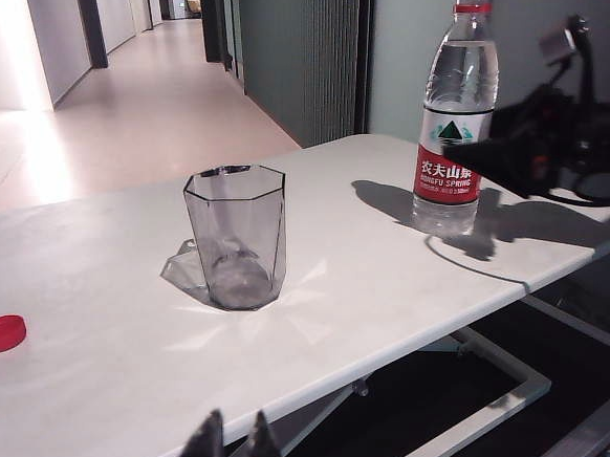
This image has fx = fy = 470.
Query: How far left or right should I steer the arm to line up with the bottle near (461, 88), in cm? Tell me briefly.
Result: My estimate is 16.7 centimetres right.
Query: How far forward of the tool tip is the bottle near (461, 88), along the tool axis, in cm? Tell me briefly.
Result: 38.3 centimetres in the pointing direction.
